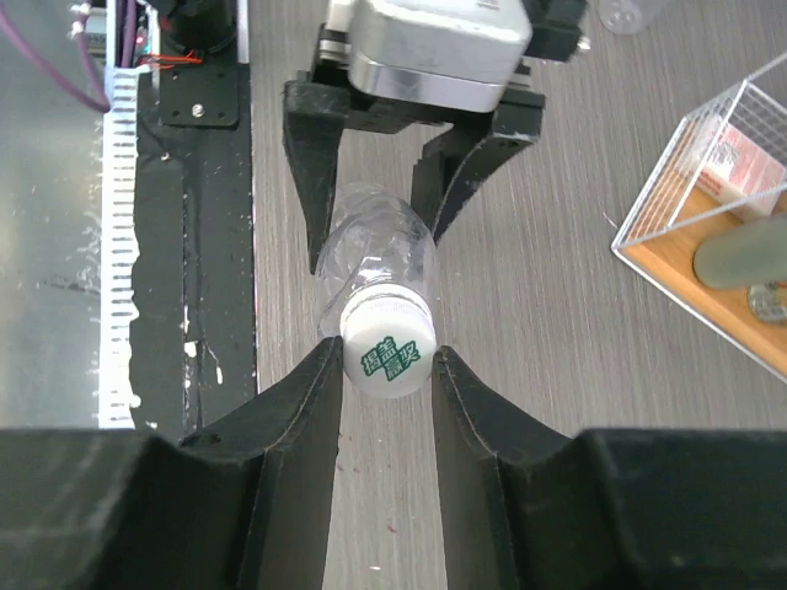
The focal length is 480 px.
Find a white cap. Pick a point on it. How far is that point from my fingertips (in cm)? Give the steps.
Where the fingertips would meet: pixel (386, 352), depth ≈ 14.9 cm
White cap: pixel (386, 326), depth ≈ 14.5 cm
Forward = object depth - fingertip depth = 14.5 - 14.9 = -0.4 cm
Right of the fingertips ≈ 0.0 cm
Down from the fingertips ≈ -0.8 cm
Distance = sqrt(forward^2 + right^2 + down^2) = sqrt((-0.4)^2 + 0.0^2 + (-0.8)^2) = 0.9 cm
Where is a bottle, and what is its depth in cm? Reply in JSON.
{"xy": [378, 257], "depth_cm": 19.4}
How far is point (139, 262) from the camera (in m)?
0.418
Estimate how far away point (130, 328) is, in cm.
41.0
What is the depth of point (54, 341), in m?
0.397
